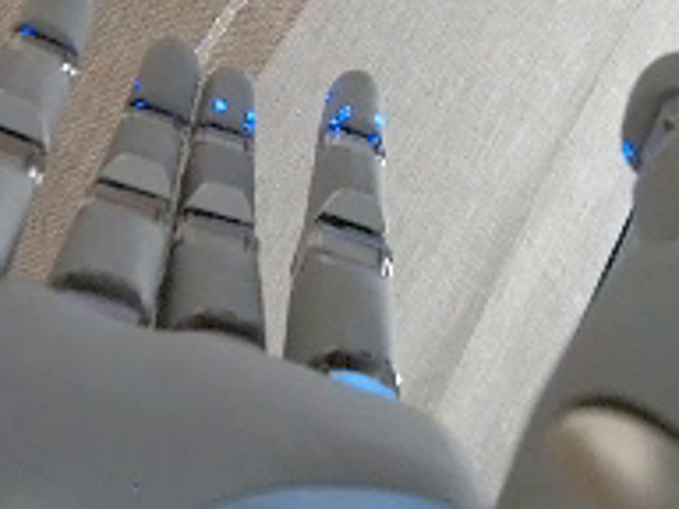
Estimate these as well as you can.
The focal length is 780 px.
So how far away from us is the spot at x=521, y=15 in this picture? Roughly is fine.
~83 cm

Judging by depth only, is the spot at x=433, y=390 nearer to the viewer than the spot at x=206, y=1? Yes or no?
no

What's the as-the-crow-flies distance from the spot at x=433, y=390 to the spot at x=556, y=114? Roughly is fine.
~31 cm

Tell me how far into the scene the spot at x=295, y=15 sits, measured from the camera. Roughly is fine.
~70 cm

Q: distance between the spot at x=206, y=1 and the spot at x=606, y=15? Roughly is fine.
~49 cm

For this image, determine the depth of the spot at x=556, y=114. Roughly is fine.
~87 cm

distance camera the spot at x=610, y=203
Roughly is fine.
~92 cm

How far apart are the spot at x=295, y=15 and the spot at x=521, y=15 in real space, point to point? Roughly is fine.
~27 cm

